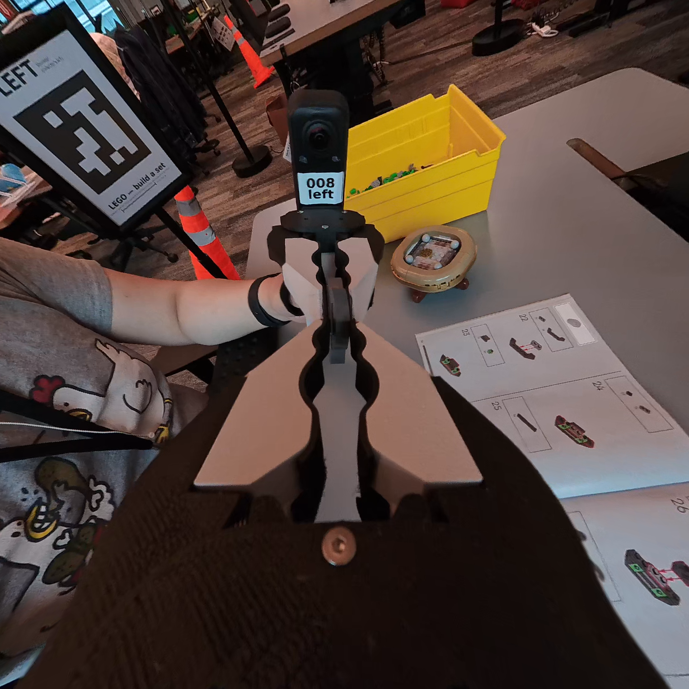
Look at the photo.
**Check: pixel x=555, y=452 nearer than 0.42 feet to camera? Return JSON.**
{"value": false}

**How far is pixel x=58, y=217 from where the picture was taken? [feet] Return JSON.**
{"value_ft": 6.7}

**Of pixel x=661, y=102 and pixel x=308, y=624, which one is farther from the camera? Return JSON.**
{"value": "pixel x=661, y=102"}

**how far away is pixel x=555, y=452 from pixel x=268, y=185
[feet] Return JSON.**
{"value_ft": 8.7}

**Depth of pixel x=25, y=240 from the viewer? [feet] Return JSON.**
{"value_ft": 6.4}

